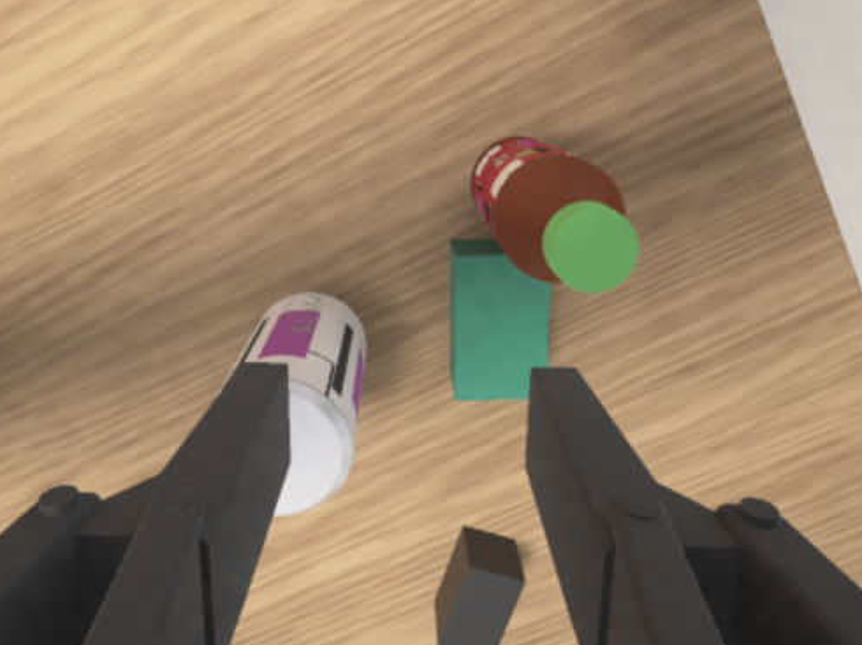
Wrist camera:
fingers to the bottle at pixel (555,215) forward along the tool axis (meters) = 0.105
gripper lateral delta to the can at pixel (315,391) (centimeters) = left by 4.0
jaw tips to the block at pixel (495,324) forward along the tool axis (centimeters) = 21.1
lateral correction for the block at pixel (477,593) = right
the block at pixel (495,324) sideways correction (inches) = right by 1.8
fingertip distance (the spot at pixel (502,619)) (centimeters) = 33.2
